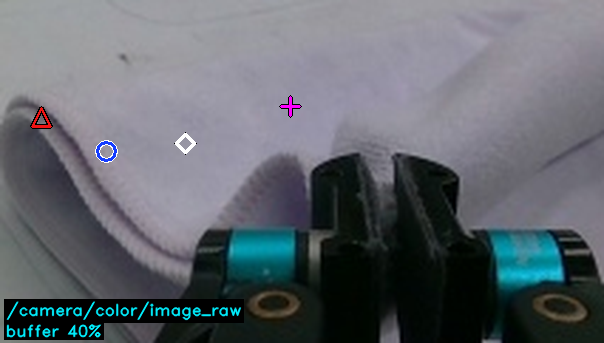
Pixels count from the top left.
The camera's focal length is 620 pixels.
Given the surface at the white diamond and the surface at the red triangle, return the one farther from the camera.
the surface at the white diamond

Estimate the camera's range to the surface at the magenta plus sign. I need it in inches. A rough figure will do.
10 inches

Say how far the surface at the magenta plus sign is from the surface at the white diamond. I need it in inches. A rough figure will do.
2 inches

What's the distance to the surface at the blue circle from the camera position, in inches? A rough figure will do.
6 inches

